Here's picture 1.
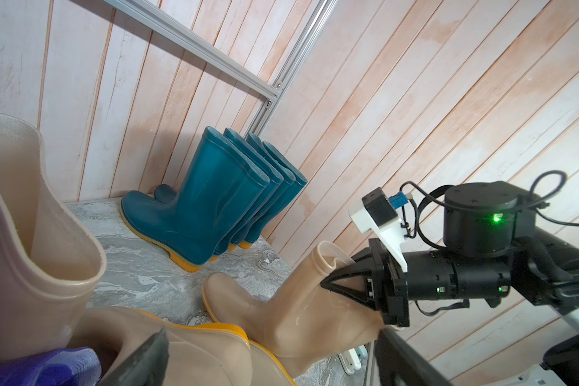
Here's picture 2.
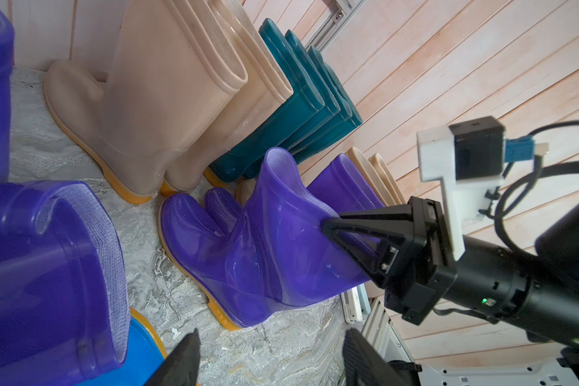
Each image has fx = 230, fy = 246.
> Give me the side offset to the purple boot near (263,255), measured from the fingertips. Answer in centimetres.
Left: 1.1 cm.
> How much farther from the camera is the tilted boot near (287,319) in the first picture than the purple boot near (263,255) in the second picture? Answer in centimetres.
8.6 cm.
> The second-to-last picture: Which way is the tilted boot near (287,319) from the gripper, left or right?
Right.
